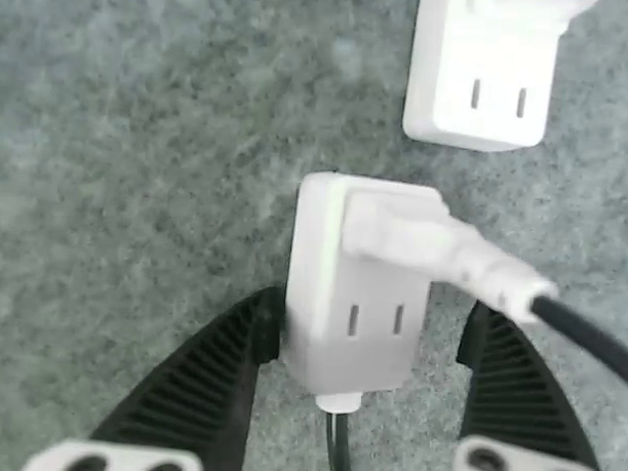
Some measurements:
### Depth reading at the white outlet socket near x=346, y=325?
0.114 meters

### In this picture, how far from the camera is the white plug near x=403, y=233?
0.099 meters

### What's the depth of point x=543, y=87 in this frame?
0.112 meters

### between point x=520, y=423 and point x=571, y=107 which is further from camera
point x=571, y=107

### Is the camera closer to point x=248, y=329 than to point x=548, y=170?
yes

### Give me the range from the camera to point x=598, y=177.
0.140 meters

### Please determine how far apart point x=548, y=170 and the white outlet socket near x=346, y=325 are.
0.076 meters

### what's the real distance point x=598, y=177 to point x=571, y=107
0.023 meters

